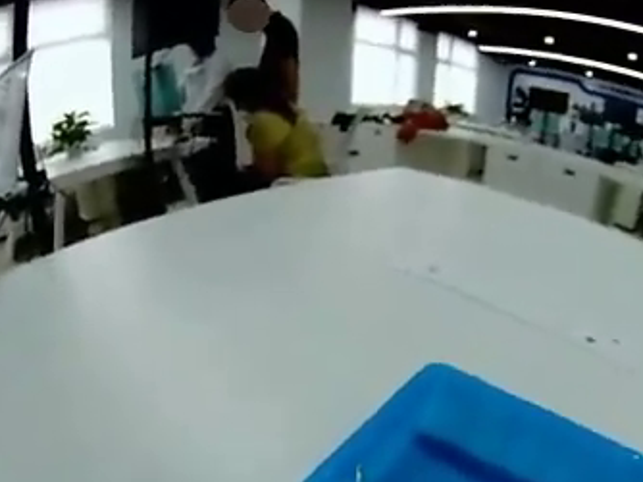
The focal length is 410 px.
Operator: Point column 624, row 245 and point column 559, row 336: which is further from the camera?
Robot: point column 624, row 245
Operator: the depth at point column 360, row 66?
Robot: 16.8 ft
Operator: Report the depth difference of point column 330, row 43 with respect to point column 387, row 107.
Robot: -3.9 ft
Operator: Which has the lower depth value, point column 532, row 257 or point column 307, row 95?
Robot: point column 532, row 257
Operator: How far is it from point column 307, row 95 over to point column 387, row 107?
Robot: 5.1 ft
